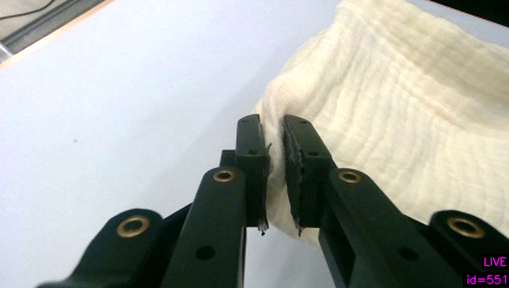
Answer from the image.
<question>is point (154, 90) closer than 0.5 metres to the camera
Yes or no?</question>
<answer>yes</answer>
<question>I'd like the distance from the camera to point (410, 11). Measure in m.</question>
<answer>0.185</answer>
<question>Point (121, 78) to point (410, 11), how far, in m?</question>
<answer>0.251</answer>
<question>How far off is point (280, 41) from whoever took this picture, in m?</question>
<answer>0.270</answer>
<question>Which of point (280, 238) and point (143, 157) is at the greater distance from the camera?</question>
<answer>point (143, 157)</answer>
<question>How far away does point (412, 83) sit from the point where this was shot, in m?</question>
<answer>0.192</answer>
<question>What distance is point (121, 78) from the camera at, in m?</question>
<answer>0.250</answer>
